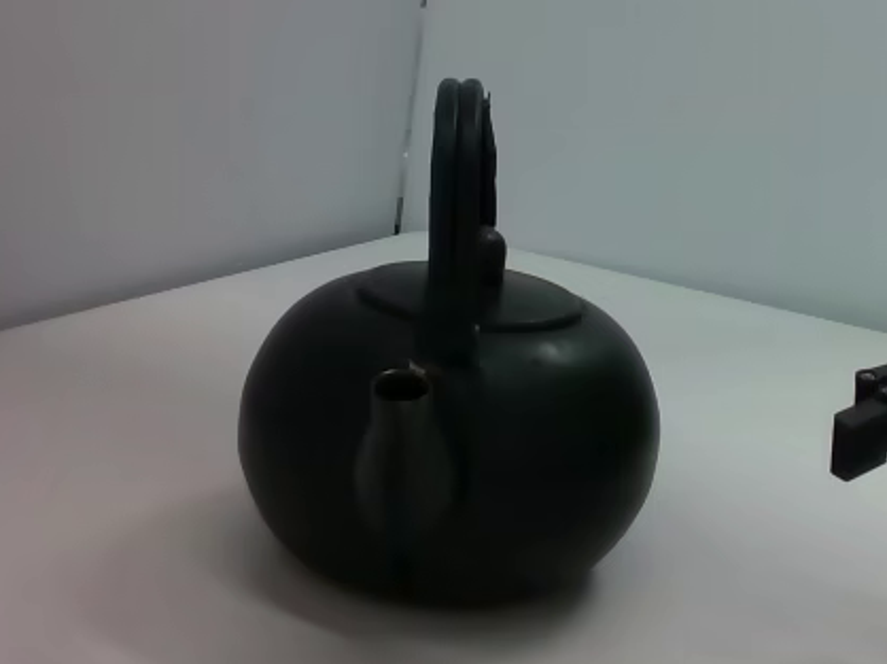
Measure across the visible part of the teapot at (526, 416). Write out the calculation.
Actual size ≈ 12.0 cm
Endpoints: (331, 282), (644, 497)
Size in pixels = √((644 - 331)² + (497 - 282)²) = 380 px
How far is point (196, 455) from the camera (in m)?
0.483
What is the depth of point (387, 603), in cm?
39.0
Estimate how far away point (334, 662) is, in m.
0.354
